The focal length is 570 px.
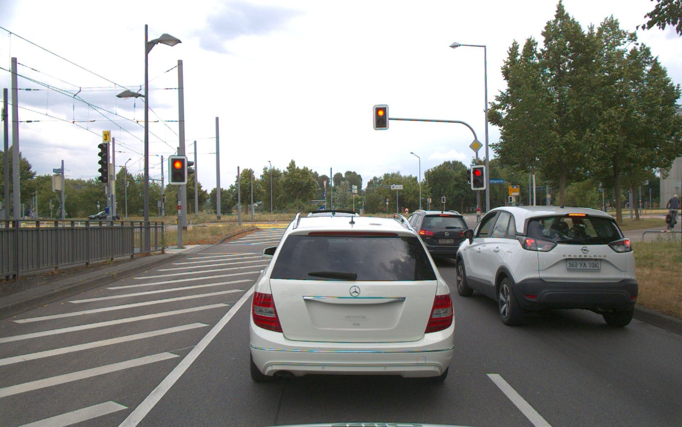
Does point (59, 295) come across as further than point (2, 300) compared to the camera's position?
Yes

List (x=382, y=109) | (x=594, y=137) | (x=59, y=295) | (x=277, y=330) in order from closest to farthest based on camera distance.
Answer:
(x=277, y=330) < (x=59, y=295) < (x=382, y=109) < (x=594, y=137)

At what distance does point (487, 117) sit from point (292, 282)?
91.1ft

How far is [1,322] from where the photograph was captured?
24.8ft

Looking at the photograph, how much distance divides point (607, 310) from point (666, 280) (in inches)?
156

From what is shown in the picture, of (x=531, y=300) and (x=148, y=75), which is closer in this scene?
(x=531, y=300)

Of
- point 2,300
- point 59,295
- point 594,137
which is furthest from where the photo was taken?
point 594,137

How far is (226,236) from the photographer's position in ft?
83.4

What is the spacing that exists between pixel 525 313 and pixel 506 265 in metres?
0.68

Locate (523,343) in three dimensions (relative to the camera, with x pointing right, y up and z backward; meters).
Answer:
(2.07, -1.49, -6.72)

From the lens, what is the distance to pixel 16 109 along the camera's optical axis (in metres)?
29.2

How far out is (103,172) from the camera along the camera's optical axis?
2034 cm

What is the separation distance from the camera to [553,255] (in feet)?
24.1

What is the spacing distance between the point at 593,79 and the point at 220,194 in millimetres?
31095

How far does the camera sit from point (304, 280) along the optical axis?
434 cm

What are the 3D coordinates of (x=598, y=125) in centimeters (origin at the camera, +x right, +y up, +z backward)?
(1334, 426, -3036)

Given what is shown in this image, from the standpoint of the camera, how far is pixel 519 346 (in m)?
6.60

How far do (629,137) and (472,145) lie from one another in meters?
18.1

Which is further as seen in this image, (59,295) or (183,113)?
(183,113)

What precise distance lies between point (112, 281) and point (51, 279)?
1418mm

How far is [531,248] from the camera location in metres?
7.45

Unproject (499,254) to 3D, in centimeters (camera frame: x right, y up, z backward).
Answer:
(221, -61, -826)

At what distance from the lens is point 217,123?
164ft
